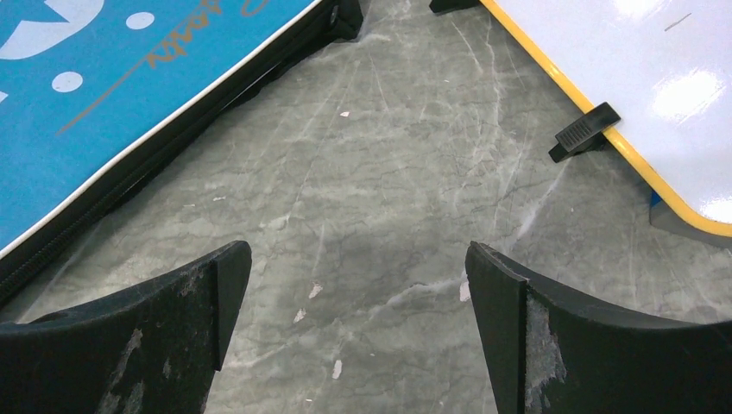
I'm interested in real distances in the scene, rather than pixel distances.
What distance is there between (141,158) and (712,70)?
0.292m

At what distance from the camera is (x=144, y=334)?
0.081 metres

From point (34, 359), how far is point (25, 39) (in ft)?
0.893

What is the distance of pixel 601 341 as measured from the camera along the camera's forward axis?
0.204ft

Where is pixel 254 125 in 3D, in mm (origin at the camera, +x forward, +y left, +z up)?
(241, 76, 51)

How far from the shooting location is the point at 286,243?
0.205 meters

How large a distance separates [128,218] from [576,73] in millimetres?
274

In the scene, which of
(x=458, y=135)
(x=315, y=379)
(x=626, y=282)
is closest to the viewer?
(x=315, y=379)

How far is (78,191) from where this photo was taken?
0.184 meters

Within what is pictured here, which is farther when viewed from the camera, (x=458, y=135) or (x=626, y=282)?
(x=458, y=135)

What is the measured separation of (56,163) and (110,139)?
1.10 inches

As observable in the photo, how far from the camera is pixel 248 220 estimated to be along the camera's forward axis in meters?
0.211

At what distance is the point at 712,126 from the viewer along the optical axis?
17.7 cm

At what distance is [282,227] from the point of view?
8.22 inches

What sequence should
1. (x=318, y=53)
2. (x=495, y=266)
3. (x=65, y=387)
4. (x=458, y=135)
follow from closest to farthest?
(x=65, y=387) → (x=495, y=266) → (x=458, y=135) → (x=318, y=53)

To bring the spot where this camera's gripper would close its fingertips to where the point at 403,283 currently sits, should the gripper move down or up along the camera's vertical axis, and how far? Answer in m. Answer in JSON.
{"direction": "down", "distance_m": 0.022}

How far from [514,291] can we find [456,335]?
0.311 feet

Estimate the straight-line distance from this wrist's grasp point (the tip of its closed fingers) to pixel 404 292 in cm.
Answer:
5.6

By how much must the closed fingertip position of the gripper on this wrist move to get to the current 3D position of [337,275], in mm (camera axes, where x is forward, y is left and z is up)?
(47, 13, -18)

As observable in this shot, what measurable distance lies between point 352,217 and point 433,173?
56mm

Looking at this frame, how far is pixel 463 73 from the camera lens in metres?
0.262

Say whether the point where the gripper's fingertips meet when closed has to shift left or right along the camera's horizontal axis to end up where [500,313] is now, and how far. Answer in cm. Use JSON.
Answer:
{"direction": "right", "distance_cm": 4.3}

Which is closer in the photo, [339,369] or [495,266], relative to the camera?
[495,266]

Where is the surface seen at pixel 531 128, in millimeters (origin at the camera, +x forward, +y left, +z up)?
(241, -102, 49)

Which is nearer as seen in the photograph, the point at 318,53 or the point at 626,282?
the point at 626,282

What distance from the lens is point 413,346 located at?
18.1 cm

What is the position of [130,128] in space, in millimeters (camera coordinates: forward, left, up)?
(200, 130, 41)
